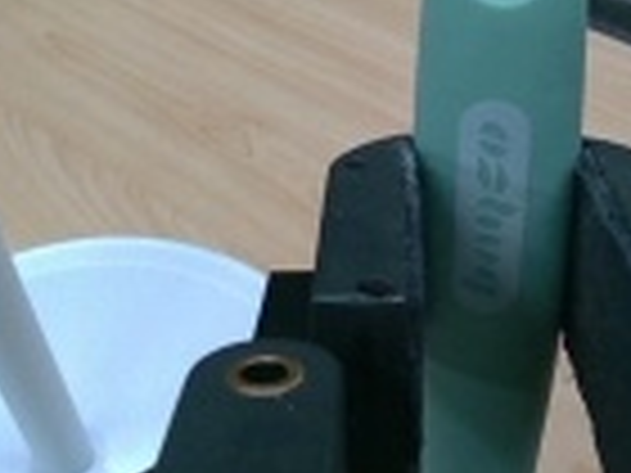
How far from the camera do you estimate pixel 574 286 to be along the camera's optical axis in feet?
0.34

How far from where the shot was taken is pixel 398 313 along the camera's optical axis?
0.08 meters

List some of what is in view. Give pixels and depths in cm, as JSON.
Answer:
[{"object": "green handle", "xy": [498, 177], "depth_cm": 9.8}]

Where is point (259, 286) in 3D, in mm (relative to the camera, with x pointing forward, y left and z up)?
(408, 22, -20)

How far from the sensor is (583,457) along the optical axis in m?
0.36

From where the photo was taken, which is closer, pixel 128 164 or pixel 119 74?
pixel 128 164

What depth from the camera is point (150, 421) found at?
1.214ft

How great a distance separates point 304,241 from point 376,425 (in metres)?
0.36

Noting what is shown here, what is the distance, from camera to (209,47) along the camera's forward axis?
1.744ft

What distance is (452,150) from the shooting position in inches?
3.86

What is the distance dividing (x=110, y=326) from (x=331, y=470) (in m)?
0.35

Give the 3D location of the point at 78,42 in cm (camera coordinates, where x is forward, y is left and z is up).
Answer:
(54.1, 12.7, 10.6)

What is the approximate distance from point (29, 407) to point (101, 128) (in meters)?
0.20

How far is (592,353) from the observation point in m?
0.09

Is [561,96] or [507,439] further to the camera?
[507,439]

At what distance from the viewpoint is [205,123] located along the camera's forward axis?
1.613 feet

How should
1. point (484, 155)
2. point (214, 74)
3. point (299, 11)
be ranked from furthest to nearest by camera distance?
point (299, 11) > point (214, 74) > point (484, 155)

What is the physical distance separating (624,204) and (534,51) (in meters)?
0.02
